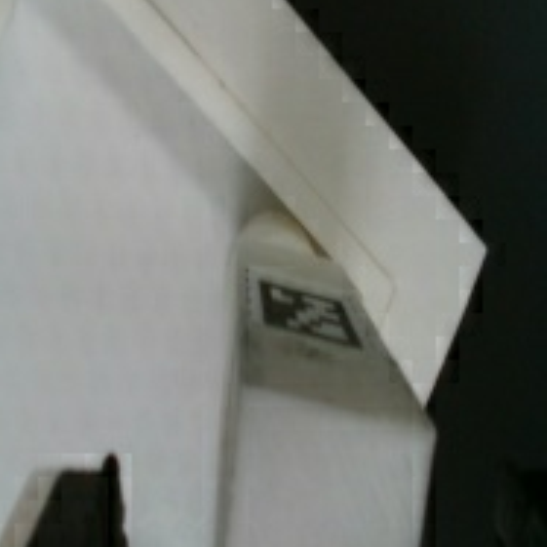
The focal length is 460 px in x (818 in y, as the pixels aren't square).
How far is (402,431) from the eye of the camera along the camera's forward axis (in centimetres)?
7.3

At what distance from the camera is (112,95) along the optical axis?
0.502 feet

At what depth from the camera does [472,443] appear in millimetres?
181

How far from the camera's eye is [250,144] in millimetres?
132

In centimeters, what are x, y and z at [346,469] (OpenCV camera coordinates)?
(1.2, 1.7, 7.3)

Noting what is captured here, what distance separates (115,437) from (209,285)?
47mm

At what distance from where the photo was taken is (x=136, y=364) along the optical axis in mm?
166

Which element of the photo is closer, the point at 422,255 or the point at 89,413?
the point at 422,255

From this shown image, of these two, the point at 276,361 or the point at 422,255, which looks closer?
the point at 276,361

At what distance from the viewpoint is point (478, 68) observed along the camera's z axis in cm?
16.2

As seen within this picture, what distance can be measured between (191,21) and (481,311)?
0.12 meters

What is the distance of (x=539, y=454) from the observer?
0.605ft

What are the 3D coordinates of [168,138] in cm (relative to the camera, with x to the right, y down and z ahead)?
(-3.6, -2.6, 15.6)

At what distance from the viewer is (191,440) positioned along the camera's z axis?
171 millimetres

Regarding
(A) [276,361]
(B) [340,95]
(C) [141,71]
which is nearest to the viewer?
(A) [276,361]

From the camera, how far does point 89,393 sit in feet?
0.54

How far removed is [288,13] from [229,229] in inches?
1.98

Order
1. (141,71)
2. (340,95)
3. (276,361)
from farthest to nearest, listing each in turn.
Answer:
1. (141,71)
2. (340,95)
3. (276,361)

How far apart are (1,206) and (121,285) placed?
4.1 centimetres

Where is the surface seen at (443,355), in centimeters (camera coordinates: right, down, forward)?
(5.3, 1.4, 14.5)

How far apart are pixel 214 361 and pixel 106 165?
0.174 feet

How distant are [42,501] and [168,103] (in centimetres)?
9.5

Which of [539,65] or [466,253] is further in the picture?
[539,65]
